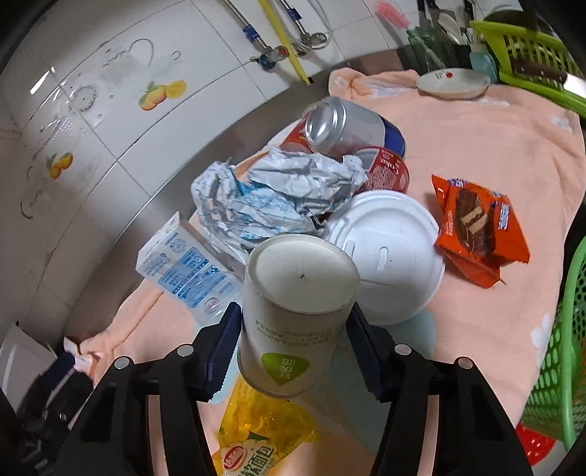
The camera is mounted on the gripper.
Answer this for the image: the point at (441, 352) closer to the camera than the point at (131, 271)? Write 1 for yes and 0 for no.

1

is the point at (139, 163) further away than 10 centimeters from cam
Write 1 for yes and 0 for no.

1

Distance of the point at (241, 84) from the lens? Report lengths in cm.

40.2

how far away is the point at (118, 198) from the camera in this shot
Report lengths in cm.

33.5

At what distance from the camera does the point at (444, 97) appear? Report lengths in cm.

30.9

What's the distance from my viewpoint to the point at (152, 263)? Report lengths in cm.

17.8

